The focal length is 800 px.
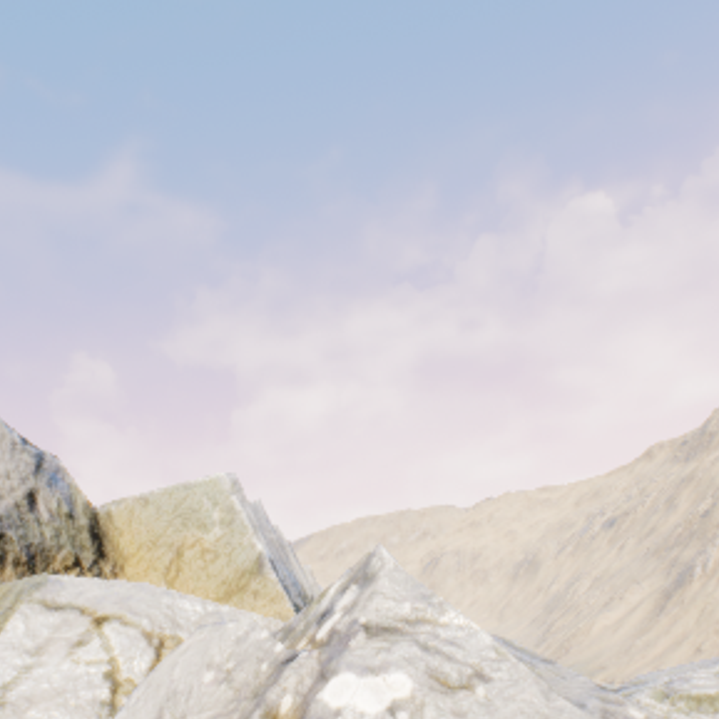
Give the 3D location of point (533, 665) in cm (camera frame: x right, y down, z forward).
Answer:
(165, 296, 737)

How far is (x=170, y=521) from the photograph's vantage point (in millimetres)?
16636

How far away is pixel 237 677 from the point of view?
7.03 metres

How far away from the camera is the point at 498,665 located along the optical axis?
20.5 feet

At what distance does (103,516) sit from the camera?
16604 millimetres

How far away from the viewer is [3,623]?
34.1 feet

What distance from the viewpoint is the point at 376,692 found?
5.97 m

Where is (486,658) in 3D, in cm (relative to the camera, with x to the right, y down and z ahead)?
(103, 248, 633)

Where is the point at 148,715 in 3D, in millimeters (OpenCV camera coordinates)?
(-2007, 3404, 7201)

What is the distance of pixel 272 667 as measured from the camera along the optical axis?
22.7 ft

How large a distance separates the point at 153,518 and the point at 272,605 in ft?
11.0

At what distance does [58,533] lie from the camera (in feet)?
48.0

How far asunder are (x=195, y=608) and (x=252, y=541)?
5.42 meters

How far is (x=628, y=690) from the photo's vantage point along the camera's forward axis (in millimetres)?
15541
